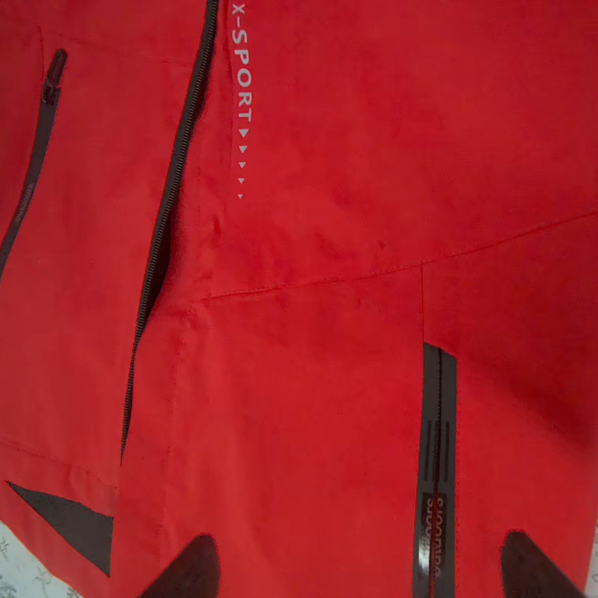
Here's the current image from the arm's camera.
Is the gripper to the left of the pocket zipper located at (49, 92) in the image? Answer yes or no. no
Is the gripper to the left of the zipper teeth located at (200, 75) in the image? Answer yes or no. no
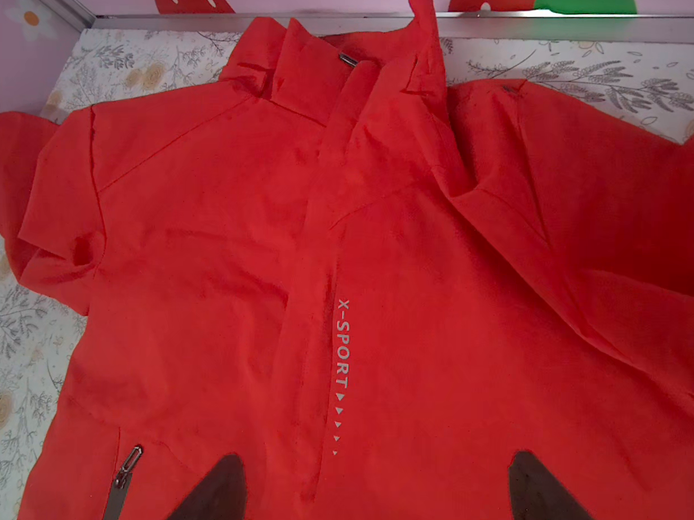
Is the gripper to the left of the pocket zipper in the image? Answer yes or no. no
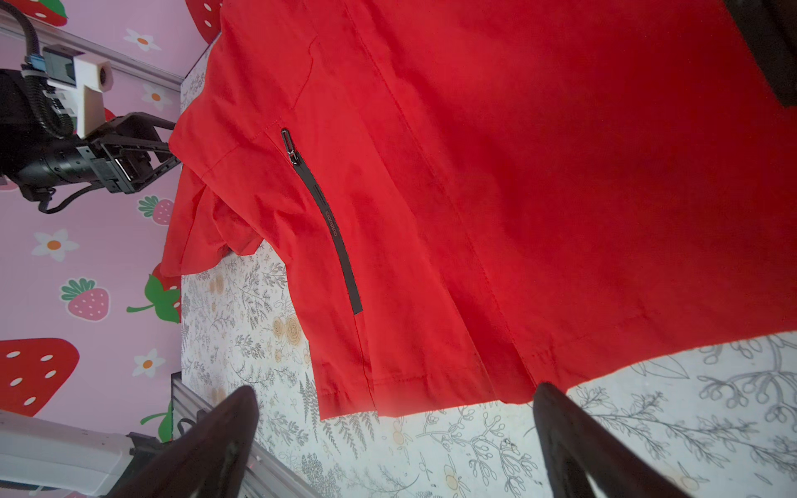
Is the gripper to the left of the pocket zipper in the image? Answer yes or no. no
